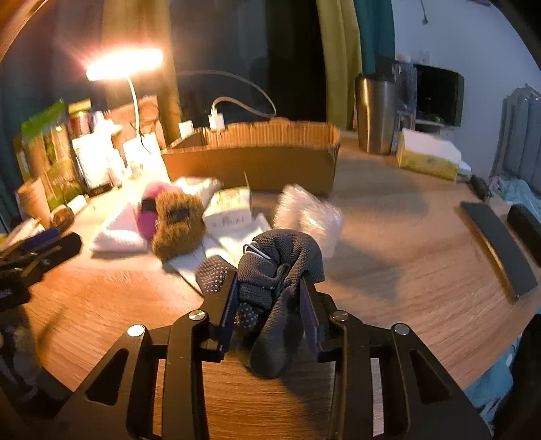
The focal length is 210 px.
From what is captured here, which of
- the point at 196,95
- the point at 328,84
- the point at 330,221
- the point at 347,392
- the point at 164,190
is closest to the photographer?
the point at 347,392

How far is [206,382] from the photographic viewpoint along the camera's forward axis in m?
0.100

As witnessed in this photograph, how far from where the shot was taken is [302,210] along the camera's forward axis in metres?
0.167

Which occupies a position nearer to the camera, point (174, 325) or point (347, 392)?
point (347, 392)

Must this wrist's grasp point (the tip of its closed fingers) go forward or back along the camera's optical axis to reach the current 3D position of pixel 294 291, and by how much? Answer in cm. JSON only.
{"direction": "back", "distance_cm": 2.0}

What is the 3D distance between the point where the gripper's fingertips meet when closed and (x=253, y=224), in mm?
73

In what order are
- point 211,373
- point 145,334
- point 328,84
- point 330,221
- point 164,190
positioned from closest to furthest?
1. point 145,334
2. point 211,373
3. point 330,221
4. point 164,190
5. point 328,84

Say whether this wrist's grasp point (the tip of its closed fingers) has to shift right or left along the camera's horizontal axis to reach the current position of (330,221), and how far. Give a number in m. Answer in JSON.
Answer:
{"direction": "right", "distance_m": 0.048}

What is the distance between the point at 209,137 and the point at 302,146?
0.234 m

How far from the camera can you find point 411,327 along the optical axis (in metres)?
0.110

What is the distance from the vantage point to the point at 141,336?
0.059 m

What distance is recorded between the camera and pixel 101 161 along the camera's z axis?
0.354 meters

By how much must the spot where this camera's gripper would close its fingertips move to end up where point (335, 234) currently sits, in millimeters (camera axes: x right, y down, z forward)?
(53, -26, 30)

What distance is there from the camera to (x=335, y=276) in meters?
0.160

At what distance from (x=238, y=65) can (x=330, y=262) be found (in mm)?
867

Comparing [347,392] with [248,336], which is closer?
[347,392]

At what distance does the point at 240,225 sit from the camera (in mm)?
191

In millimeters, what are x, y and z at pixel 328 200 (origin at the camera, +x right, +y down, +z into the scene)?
(75, -26, 250)

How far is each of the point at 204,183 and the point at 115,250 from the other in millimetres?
144

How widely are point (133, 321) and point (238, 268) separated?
0.116m

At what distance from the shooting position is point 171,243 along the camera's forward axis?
182 millimetres

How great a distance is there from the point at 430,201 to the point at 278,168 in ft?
0.715

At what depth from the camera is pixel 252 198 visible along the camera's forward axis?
0.270m

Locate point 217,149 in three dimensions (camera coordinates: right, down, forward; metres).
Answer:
(-0.063, -0.091, 0.246)

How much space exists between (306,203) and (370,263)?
78mm

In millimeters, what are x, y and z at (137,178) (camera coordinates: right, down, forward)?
(-284, -93, 386)

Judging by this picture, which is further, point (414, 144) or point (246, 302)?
point (414, 144)
